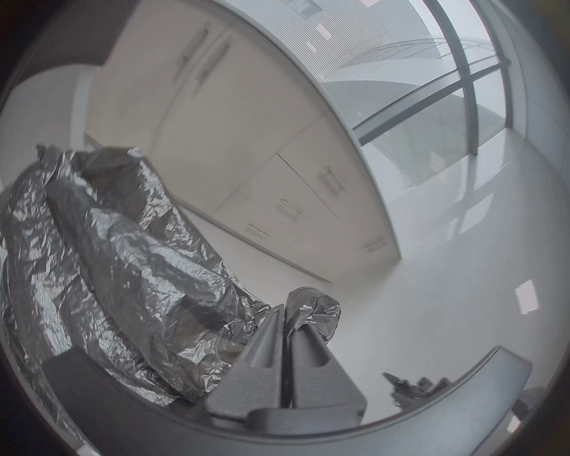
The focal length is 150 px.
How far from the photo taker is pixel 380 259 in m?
1.117

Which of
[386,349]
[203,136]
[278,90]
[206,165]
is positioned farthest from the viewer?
[386,349]

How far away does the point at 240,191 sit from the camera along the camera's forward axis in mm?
601

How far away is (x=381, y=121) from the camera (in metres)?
0.721

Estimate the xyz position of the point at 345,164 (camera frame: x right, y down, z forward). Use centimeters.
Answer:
(21.9, -23.4, 51.5)

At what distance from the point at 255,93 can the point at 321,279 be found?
1539mm

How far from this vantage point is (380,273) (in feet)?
3.742

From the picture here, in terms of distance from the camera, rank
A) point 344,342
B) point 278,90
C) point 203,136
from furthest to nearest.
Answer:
point 344,342 → point 203,136 → point 278,90

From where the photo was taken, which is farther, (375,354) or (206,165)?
(375,354)

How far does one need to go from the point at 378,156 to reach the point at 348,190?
69.0 cm

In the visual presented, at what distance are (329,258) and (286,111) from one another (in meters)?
0.920

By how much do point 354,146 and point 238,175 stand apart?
0.425 metres

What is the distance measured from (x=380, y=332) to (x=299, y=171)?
1.261 m

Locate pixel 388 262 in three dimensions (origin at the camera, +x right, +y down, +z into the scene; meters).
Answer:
(0.874, 0.290, 1.128)

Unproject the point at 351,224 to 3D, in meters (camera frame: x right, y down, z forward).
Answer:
(0.352, -0.022, 0.772)

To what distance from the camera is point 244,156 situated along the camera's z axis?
487 mm

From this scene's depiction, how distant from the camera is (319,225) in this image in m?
0.774

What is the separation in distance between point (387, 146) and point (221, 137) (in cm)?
111.6

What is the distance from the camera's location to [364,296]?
1.150 metres

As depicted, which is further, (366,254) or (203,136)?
(366,254)

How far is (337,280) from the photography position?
1.397 meters

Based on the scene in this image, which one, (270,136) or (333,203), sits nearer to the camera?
(270,136)

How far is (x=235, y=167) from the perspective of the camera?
51.7 cm
